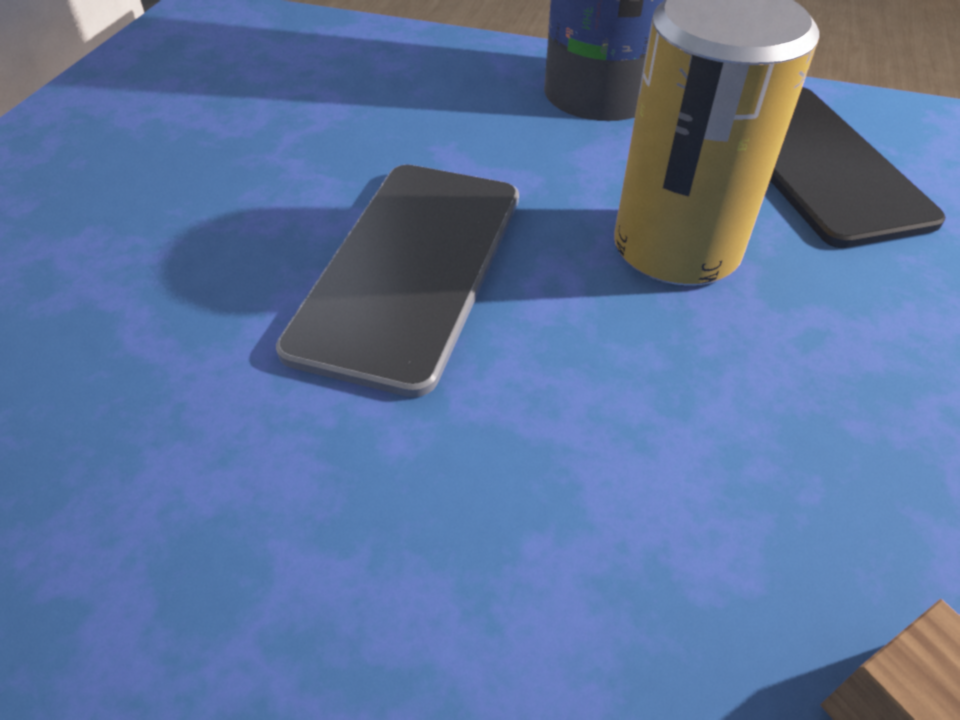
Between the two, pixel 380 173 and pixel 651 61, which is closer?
pixel 651 61

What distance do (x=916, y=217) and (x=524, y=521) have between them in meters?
0.279

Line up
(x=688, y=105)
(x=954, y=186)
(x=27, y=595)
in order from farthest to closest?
(x=954, y=186)
(x=688, y=105)
(x=27, y=595)

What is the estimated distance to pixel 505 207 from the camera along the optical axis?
15.93 inches

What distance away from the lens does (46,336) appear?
13.79 inches

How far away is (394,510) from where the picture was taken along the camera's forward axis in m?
0.290

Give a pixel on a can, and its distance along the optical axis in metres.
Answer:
[708, 132], 0.310 metres

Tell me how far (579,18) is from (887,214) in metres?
0.203

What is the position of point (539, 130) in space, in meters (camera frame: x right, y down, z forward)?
(0.037, -0.143, 0.471)

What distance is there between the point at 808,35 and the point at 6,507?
1.179 ft

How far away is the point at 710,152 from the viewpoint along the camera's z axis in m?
0.316

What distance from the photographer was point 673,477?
0.989 ft

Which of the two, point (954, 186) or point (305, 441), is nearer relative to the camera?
point (305, 441)

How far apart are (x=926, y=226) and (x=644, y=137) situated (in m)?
0.178

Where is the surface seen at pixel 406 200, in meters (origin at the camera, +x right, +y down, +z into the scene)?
(-0.040, -0.086, 0.408)

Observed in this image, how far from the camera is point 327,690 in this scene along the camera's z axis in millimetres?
246

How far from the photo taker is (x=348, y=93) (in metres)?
0.499

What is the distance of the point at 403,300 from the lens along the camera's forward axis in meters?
0.356
